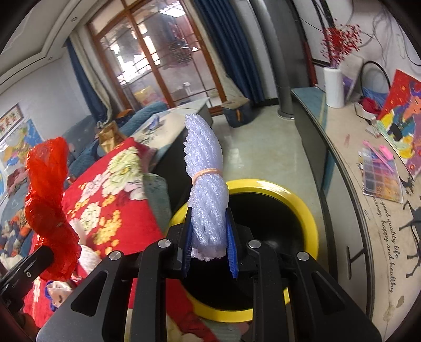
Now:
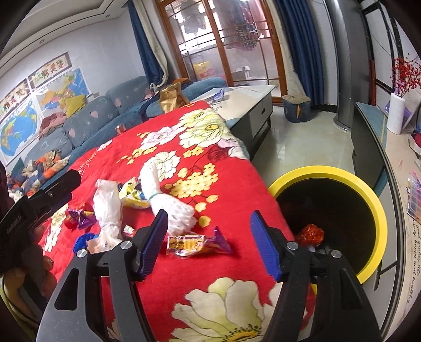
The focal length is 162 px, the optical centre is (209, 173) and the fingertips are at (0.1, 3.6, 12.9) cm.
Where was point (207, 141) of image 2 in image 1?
[118, 187]
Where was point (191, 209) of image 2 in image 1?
[97, 254]
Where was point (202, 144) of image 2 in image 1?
[114, 191]
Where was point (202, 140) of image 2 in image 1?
[115, 186]
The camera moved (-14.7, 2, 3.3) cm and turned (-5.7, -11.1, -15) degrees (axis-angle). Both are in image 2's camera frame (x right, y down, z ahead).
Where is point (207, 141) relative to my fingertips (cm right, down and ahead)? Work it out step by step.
Match in image 1: (118, 187)
Lens distortion: too large to triangulate
Depth ≈ 35.9 cm
Right of the camera = (x − centre x) × depth / focal length = (207 − 209) × 35.9 / 162 = -0.4 cm
Down from the camera = (y − centre y) × depth / focal length = (141 − 173) × 35.9 / 162 = -7.1 cm
Offset = (right, down, depth) − fingertips = (-0.4, -7.1, 35.9) − (0.1, 3.6, 12.9) = (-0.5, -10.7, 23.0) cm
Between the fingers? no
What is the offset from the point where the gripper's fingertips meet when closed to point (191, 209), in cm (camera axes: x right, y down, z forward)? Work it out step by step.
Match in image 1: (97, 254)
Lens distortion: too large to triangulate
Depth ≈ 20.1 cm
Right of the camera = (x − centre x) × depth / focal length = (191 − 209) × 20.1 / 162 = -2.2 cm
Down from the camera = (y − centre y) × depth / focal length = (209 − 173) × 20.1 / 162 = 4.5 cm
Offset = (right, down, depth) − fingertips = (-2.2, 4.5, 20.1) − (0.1, 3.6, 12.9) = (-2.3, 0.9, 7.2) cm
Between the fingers? no
